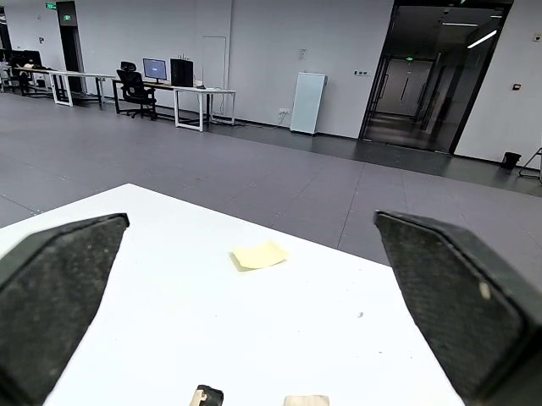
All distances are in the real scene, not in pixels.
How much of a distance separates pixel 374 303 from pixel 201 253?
271 millimetres

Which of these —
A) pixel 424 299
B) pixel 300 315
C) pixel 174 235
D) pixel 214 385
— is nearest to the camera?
pixel 424 299

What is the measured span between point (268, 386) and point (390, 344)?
0.153 metres

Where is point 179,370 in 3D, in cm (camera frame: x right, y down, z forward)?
(-8.3, 15.2, 24.5)

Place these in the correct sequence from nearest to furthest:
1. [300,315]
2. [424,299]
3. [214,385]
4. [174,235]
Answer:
[424,299] → [214,385] → [300,315] → [174,235]

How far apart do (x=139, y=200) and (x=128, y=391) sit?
0.426 metres

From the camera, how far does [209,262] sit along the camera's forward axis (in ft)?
1.317

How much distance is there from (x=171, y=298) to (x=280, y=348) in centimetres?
15.0

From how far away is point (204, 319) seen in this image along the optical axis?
0.304 meters

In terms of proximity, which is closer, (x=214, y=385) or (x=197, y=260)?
(x=214, y=385)

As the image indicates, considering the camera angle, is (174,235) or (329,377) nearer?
(329,377)

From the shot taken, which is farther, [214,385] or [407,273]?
[214,385]

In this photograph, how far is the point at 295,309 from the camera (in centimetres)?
33.3

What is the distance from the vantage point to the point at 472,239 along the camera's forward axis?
0.202ft

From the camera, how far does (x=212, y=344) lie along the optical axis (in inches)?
10.79

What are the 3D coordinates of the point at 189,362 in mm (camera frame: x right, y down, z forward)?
(-77, 149, 254)

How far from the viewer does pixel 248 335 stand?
0.290 m

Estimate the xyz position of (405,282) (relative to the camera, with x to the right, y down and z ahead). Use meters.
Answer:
(0.044, 0.023, 0.082)

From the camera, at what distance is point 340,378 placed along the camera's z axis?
255 mm

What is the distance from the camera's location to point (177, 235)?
460 mm

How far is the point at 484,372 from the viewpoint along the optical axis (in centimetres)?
5.2

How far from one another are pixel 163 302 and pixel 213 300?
0.203ft

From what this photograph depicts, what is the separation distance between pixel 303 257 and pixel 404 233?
1.205 ft
